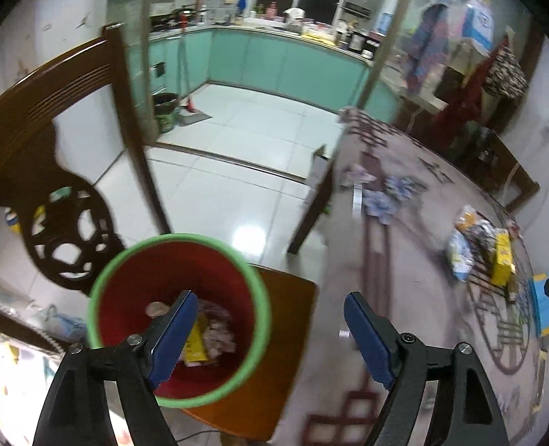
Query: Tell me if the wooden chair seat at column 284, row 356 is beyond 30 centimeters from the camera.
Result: yes
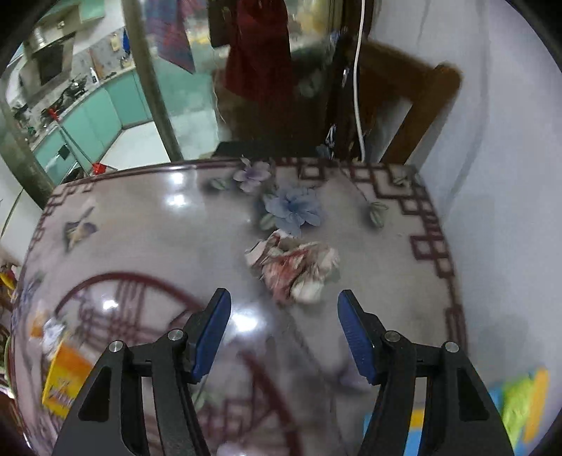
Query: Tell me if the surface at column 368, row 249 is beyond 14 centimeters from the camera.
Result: yes
